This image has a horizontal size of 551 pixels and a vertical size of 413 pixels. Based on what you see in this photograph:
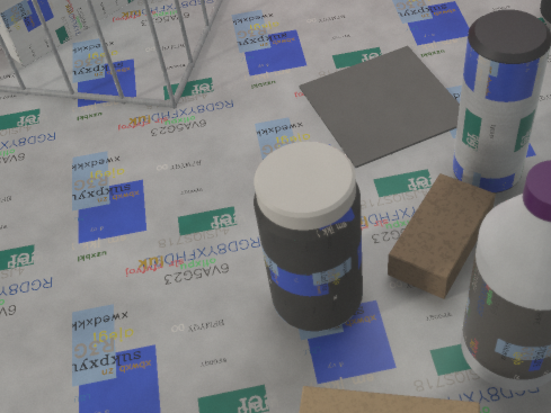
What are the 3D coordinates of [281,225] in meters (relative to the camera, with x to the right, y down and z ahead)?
(0.003, 0.011, 0.433)

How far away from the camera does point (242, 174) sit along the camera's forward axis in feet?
2.021

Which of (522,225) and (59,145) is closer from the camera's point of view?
(522,225)

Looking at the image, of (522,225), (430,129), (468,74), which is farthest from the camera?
(430,129)

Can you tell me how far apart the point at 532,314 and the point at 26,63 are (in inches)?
20.74

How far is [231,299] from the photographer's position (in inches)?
21.31

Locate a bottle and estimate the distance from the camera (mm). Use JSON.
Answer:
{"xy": [532, 279], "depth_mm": 390}

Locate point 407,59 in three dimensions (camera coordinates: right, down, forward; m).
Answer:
(0.117, -0.131, 0.681)

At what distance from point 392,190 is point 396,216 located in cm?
2.6

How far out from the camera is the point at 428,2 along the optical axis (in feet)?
2.405

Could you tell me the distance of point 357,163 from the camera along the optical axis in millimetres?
608

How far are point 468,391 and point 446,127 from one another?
0.761ft

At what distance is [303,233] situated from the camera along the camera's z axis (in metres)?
0.433

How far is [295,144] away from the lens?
455 mm

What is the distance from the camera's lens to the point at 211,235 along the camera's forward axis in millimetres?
580

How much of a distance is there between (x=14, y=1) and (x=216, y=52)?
0.182 m

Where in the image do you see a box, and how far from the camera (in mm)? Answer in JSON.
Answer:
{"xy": [440, 235], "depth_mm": 526}

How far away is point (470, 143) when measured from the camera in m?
0.545

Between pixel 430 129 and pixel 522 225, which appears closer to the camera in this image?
pixel 522 225
